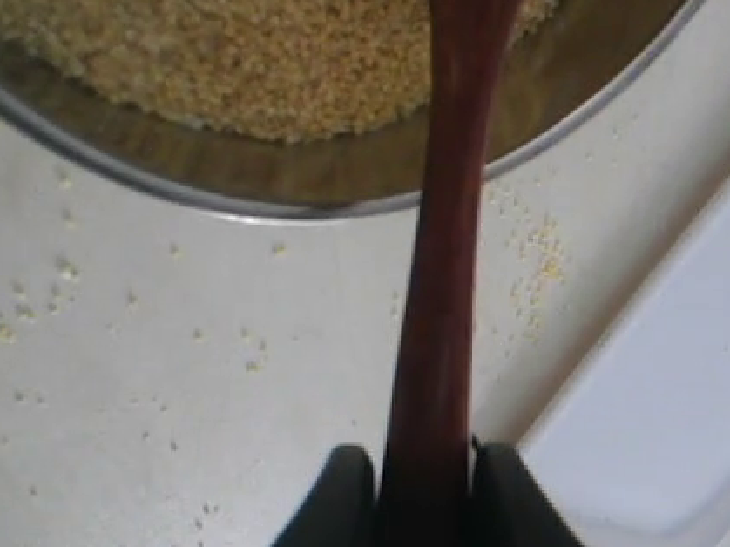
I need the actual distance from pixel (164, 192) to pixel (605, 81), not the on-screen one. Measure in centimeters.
7.3 cm
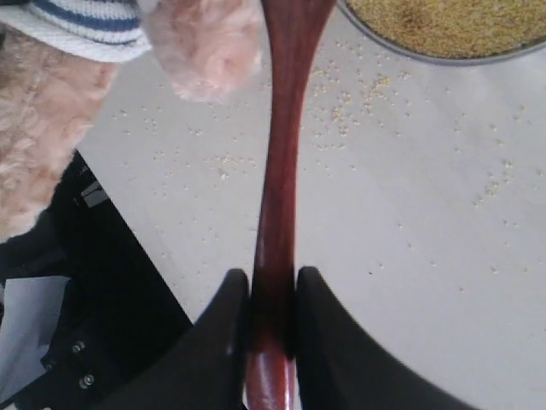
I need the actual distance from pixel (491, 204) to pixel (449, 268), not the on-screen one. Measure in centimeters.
4.6 cm
